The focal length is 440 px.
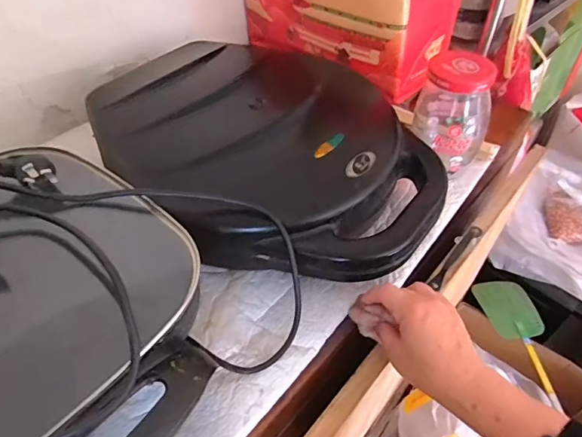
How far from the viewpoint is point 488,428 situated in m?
0.342

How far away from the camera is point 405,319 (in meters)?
0.391

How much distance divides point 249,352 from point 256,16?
0.667 metres

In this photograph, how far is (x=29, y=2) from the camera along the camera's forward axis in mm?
622

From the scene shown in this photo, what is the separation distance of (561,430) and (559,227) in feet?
2.900

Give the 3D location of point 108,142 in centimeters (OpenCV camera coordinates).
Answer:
(-20.8, -8.7, 54.6)

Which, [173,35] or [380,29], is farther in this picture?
[173,35]

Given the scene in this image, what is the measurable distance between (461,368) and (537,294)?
2.493 ft

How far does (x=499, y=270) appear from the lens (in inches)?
39.68

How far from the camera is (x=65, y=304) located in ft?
1.619

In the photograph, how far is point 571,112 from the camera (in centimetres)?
143.9

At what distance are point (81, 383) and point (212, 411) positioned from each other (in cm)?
16.1

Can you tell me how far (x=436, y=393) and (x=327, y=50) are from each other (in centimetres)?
60.0

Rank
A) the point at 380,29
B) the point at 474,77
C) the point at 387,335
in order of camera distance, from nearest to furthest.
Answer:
the point at 387,335 → the point at 474,77 → the point at 380,29

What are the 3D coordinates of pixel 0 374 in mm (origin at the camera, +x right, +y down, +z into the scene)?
(-266, 146, 443)

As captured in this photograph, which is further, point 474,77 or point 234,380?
point 474,77

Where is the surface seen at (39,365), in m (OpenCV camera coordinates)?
(-0.245, 0.146, 0.468)

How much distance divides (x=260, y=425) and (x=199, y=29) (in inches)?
27.78

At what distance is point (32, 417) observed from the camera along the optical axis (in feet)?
1.481

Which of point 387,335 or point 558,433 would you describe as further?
point 387,335

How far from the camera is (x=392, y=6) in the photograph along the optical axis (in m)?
0.654

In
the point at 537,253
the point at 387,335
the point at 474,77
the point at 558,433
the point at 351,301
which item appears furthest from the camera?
the point at 537,253

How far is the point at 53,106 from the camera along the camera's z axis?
709 mm
